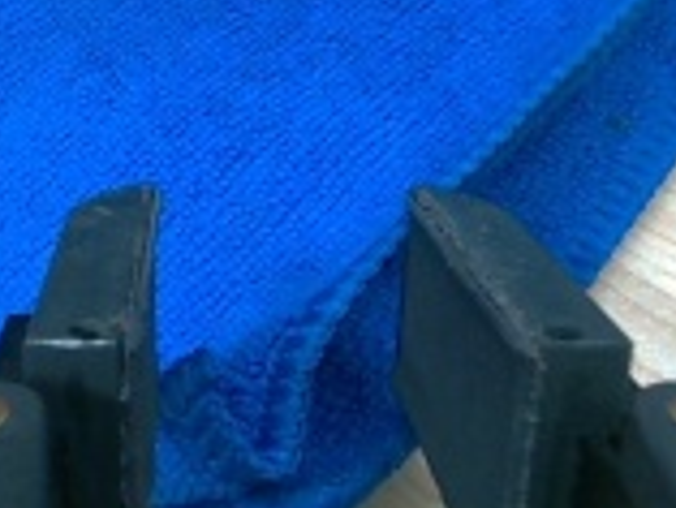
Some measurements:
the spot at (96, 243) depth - 8 centimeters.
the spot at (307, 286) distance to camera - 12 centimeters.
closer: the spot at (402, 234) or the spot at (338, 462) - The spot at (338, 462).
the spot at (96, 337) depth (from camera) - 7 centimeters.
